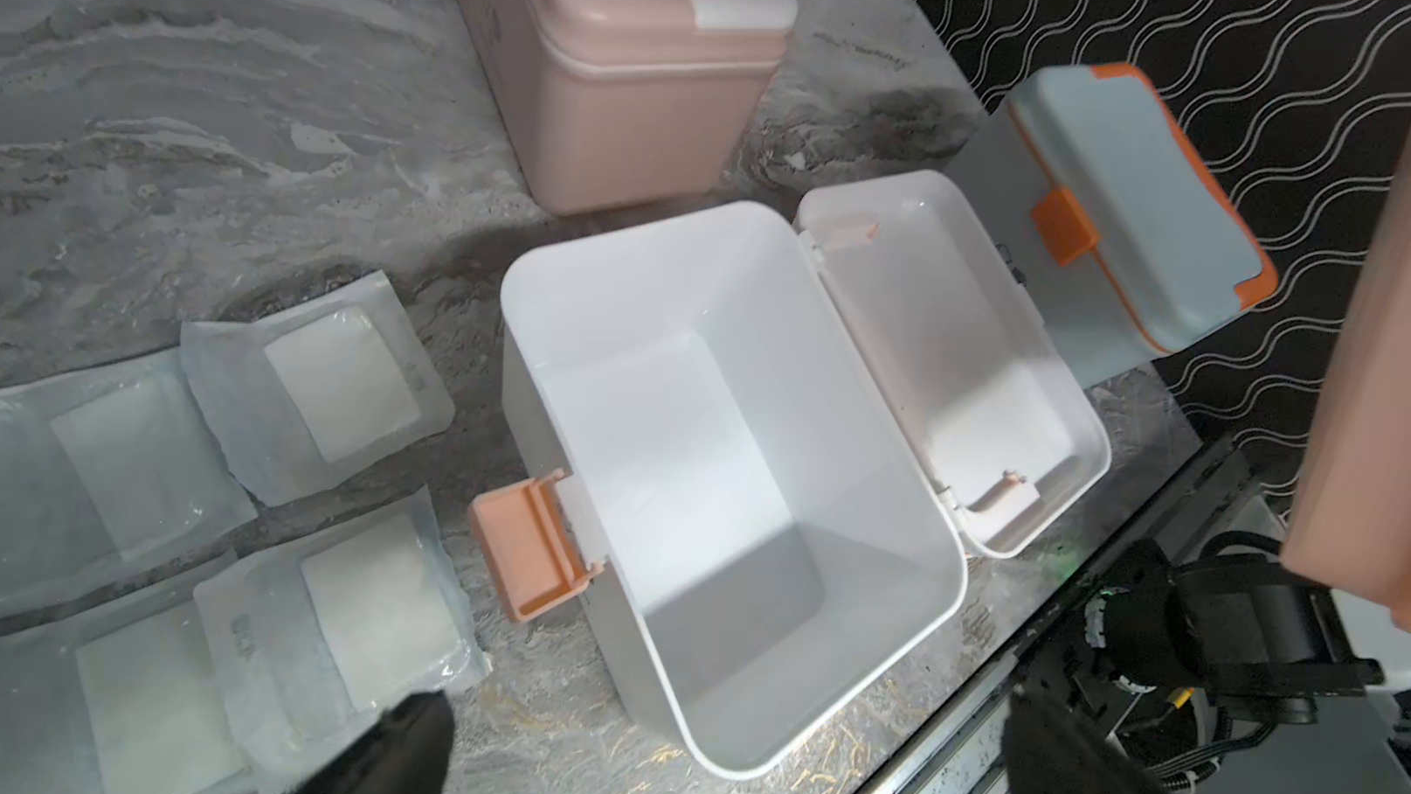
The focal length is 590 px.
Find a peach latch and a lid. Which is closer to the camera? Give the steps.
Peach latch: pixel (516, 524), depth ≈ 21.6 cm
Lid: pixel (1134, 206), depth ≈ 40.1 cm
Compare the depths: 21.6 < 40.1
Closer to the camera: peach latch
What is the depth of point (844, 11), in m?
0.632
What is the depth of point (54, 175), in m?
0.307
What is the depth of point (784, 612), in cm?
36.9
